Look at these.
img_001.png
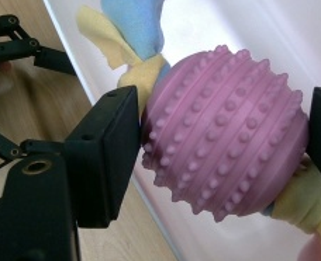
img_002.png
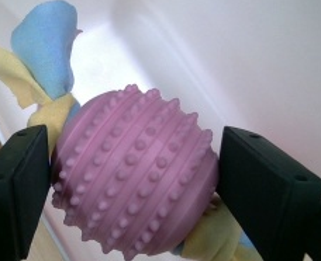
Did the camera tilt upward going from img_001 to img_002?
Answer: Yes
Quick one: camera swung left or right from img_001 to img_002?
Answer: Right
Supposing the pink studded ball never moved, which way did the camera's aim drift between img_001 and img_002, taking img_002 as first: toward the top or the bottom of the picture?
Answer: The bottom
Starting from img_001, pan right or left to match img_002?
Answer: Right
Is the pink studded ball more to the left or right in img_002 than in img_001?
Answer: Left
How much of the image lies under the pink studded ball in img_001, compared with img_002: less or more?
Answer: More
